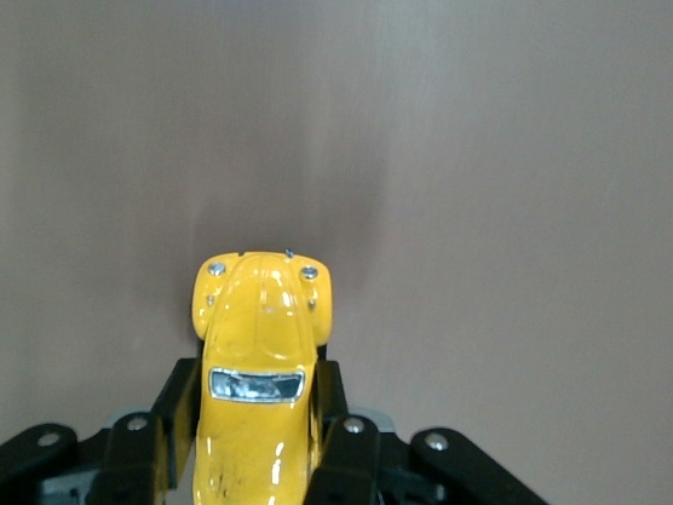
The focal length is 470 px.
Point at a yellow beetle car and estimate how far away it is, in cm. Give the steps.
Position in the image: (262, 304)
Edge pixels: (202, 377), (312, 377)
Size in the image = 312 - 202 = 110 px
Actual size ~ 3.4 cm
Depth = focal length * actual size / size in the image = 470 * 3.4 / 110 = 14.5 cm
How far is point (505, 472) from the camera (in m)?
0.098
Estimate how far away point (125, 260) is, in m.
0.173
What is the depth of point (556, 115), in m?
0.170
